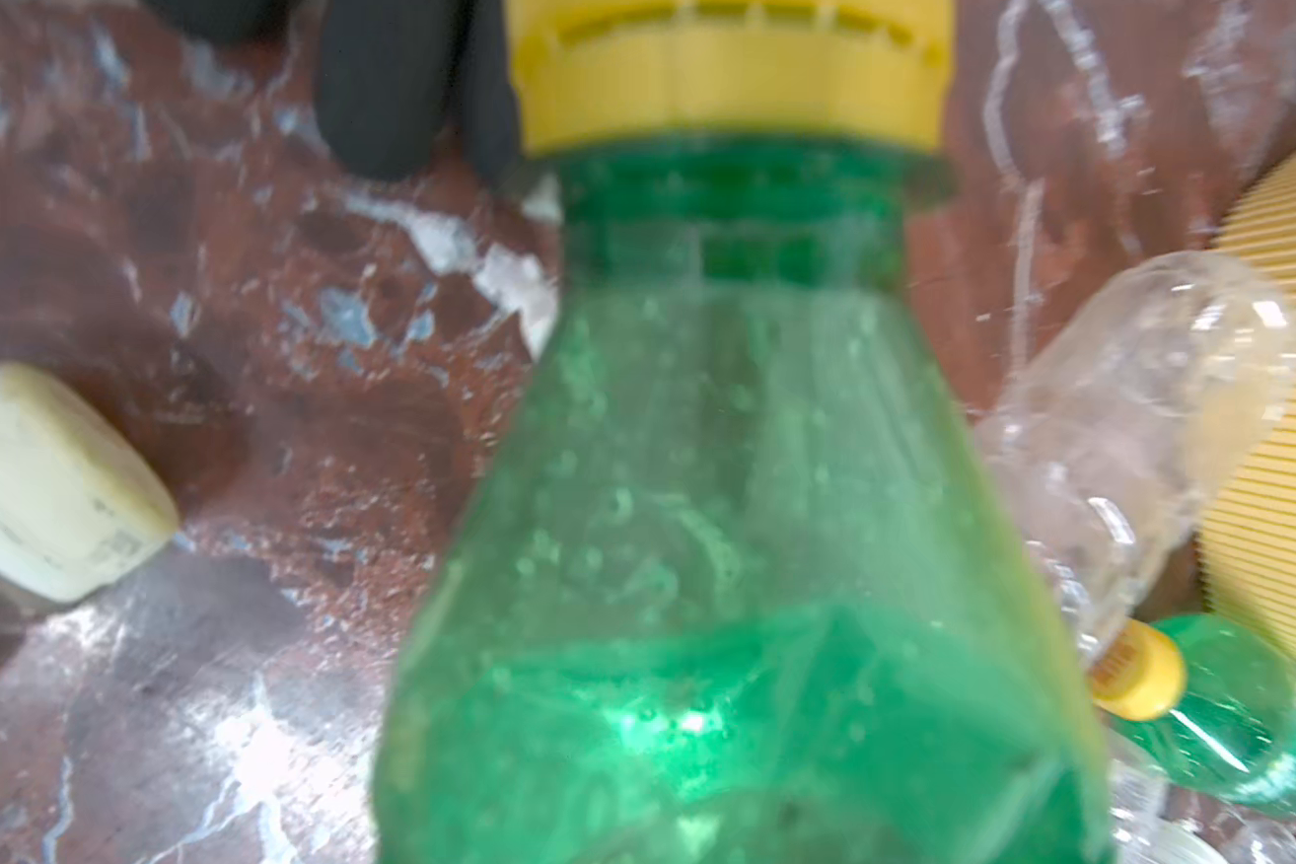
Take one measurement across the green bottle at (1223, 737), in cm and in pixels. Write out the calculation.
Real span ≈ 5.5 cm
Edges: (1193, 788), (1277, 649)
Apparent span = sqrt((1277 - 1193)^2 + (788 - 649)^2) = 162 px
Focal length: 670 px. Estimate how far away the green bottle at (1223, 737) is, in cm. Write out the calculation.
Distance from the camera = focal length * real span / apparent span = 670 * 5.5 / 162 = 22.7 cm
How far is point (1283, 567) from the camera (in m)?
0.261
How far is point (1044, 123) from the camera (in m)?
0.203
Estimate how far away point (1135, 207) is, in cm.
23.0
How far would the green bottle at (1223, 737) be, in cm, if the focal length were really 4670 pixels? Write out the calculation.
Distance from the camera = focal length * real span / apparent span = 4670 * 5.5 / 162 = 158.5 cm
